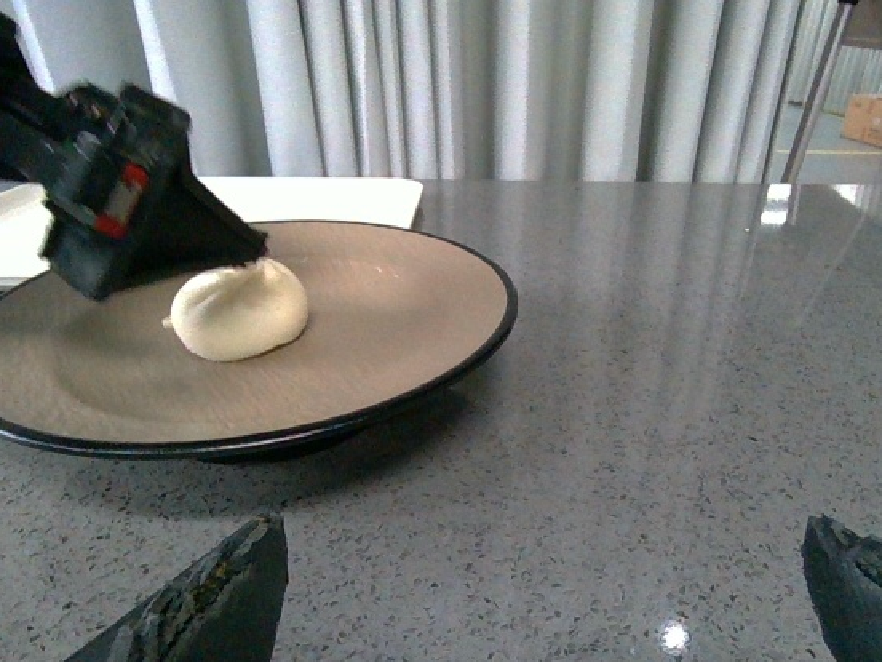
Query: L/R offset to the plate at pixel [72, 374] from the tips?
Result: left by 17.1 centimeters
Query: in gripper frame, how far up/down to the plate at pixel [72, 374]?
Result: down by 5.1 centimeters
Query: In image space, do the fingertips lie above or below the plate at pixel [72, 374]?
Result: below
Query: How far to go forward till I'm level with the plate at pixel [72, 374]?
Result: 14.5 centimeters
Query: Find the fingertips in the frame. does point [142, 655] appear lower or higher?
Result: lower
